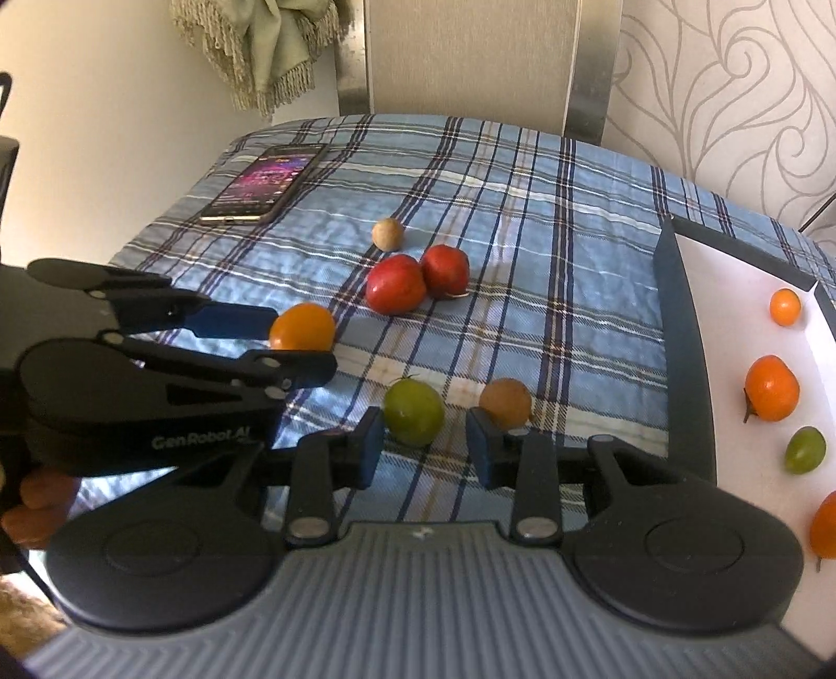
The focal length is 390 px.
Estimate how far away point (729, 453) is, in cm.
14.8
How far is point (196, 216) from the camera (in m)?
0.31
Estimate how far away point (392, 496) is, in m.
0.15
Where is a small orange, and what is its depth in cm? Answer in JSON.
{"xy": [306, 326], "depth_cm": 18.5}
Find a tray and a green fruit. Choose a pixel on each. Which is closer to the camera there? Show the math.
Tray: pixel (718, 283), depth ≈ 23.8 cm
Green fruit: pixel (413, 406), depth ≈ 15.6 cm
Depths: 15.6 < 23.8
Closer to the camera: green fruit
